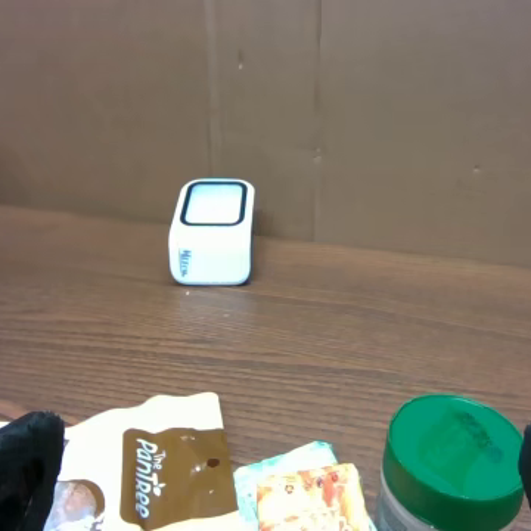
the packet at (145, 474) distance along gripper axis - 129 mm
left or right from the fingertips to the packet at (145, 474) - left
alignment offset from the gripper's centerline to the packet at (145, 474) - left: 87 mm, then down: 156 mm
